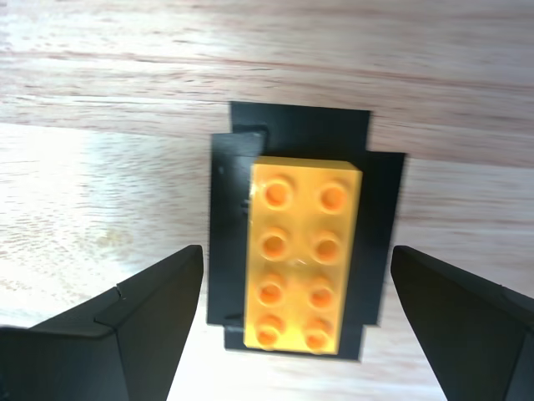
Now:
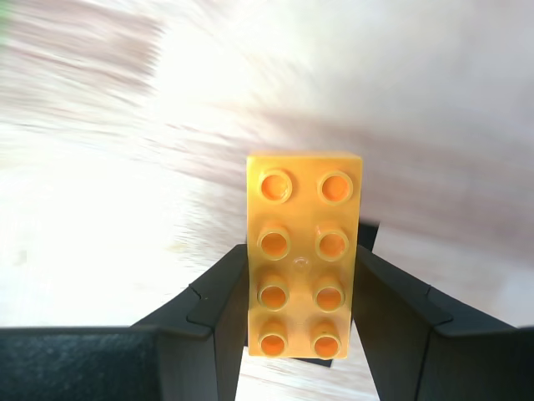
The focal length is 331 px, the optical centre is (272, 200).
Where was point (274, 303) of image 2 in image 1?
moved
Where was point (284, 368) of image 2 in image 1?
[296, 369]
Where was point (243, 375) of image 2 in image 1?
[244, 385]
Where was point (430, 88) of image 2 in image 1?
out of view
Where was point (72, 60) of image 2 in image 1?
out of view
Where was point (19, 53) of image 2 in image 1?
out of view
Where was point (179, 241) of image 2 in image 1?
[114, 228]
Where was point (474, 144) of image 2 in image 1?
out of view
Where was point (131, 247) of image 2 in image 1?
[51, 248]
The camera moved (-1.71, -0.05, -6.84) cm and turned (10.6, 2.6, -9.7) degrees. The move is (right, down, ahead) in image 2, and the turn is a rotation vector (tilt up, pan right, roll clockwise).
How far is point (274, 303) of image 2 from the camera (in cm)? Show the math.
Same point in image 1: it moved, so can't triangulate
Depth by eye ≈ 9.9 cm
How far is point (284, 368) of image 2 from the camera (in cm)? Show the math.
Same point in image 1: (296, 369)
Lens distortion: small
Without the rotation = (296, 369) rotated by (-10.6, -2.6, 9.7) degrees = (245, 456)
Shift in y = 456 - 368 = 88 px
Pixels from centre = 456 - 200 = 256 px
Depth = (focal length * move down - pixels from centre * move ahead) / shift = (331 * (-0.05) - 256 * (-6.84)) / 88 = (-16.55 - (-1751.04)) / 88 = 1734.49 / 88 = 19.7 cm
